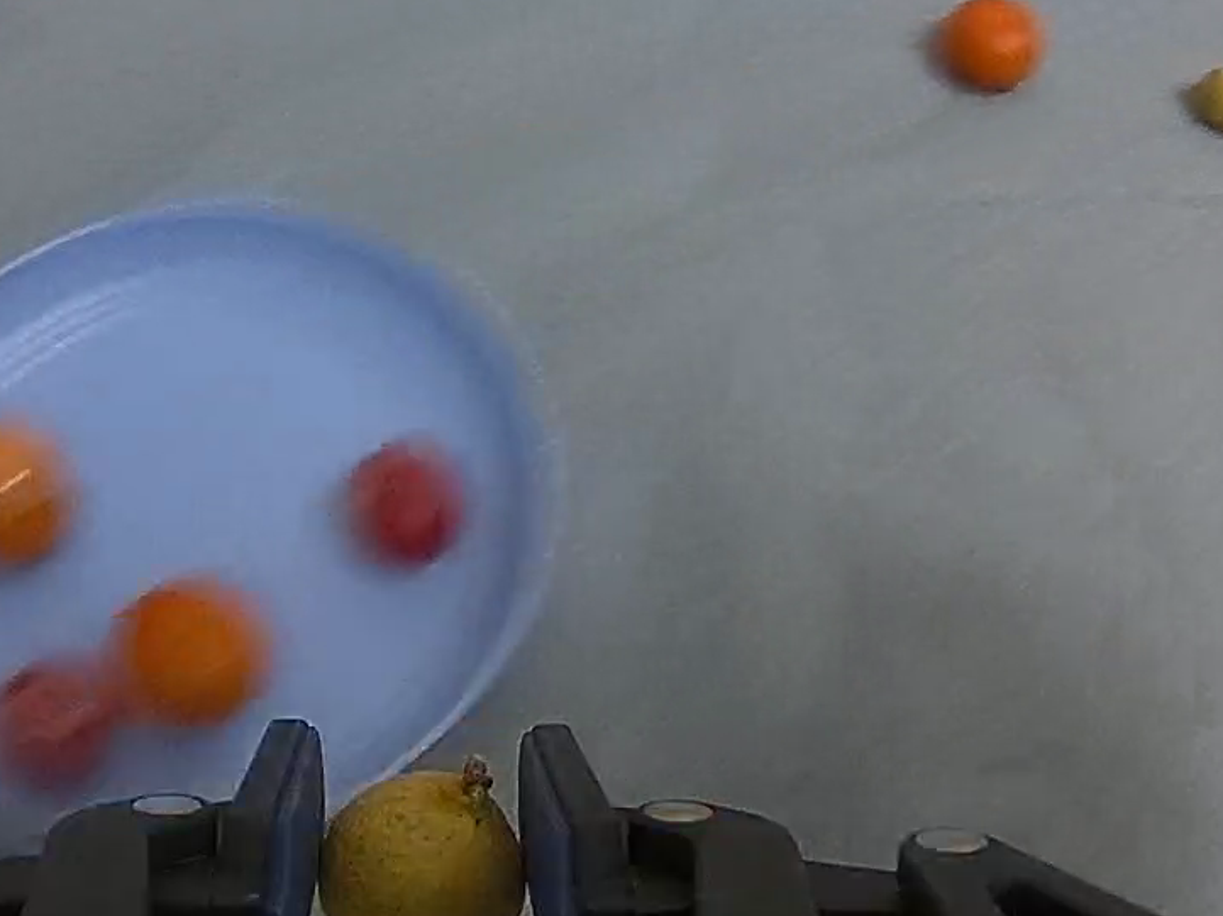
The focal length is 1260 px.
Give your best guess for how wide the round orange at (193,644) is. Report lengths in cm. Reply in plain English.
The span of the round orange at (193,644) from edge to edge is 3.5 cm.
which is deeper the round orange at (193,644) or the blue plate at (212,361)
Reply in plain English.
In this photo, of the round orange at (193,644) and the blue plate at (212,361), the more distant one is the blue plate.
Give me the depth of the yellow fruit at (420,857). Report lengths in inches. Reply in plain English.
The distance from the camera to the yellow fruit at (420,857) is 4.7 in.
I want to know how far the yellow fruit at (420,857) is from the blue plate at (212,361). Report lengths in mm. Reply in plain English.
Measured point to point, the yellow fruit at (420,857) and the blue plate at (212,361) are 264 mm apart.
